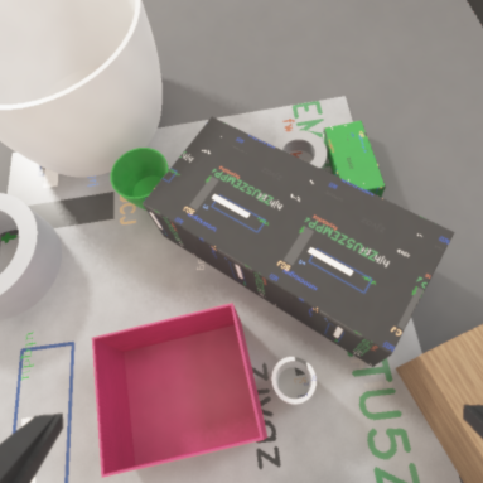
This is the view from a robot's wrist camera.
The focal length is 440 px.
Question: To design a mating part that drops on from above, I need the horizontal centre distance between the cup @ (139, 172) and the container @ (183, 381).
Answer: 0.190 meters

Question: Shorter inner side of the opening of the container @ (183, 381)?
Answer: 0.087 meters

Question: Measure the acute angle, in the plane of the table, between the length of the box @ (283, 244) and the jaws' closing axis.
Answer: 36 degrees

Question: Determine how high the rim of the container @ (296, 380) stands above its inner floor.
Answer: 0.036 meters

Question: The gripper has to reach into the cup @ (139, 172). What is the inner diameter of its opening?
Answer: 0.051 meters

